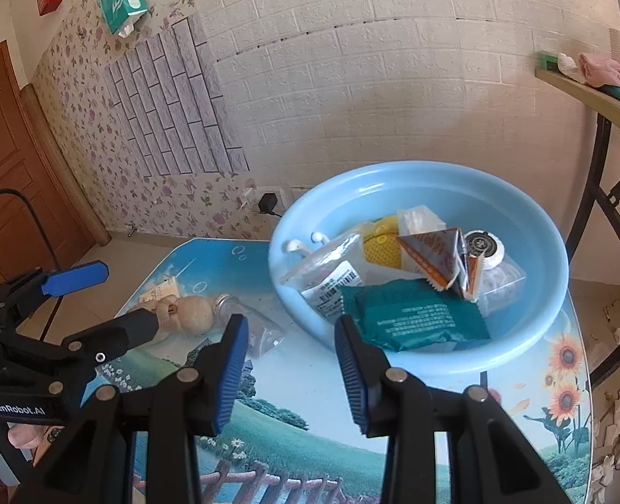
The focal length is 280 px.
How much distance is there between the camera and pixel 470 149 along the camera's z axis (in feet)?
2.00

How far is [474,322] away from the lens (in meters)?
0.14

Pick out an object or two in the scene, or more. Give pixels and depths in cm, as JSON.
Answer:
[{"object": "basin", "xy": [524, 342], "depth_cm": 11.6}]

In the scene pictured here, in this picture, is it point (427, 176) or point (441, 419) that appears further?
point (427, 176)

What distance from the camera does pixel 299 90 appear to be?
67.7 centimetres

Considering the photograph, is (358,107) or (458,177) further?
(358,107)

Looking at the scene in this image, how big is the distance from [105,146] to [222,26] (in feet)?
3.32

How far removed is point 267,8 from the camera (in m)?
0.52

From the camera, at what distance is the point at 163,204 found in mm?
1266

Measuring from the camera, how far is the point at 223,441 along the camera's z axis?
0.19 m

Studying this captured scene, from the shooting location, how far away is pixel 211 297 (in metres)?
0.34

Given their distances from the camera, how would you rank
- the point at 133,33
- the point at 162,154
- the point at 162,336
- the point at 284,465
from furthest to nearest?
the point at 162,154 → the point at 133,33 → the point at 162,336 → the point at 284,465

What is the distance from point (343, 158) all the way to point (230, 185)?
1.530 ft

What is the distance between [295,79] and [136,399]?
781 mm

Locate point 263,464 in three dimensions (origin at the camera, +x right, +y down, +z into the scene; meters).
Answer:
(-0.033, 0.167, 0.172)

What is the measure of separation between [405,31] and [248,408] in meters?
0.75

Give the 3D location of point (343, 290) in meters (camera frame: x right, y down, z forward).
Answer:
(0.020, 0.023, 0.165)

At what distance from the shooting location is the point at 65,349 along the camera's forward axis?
3.22 inches
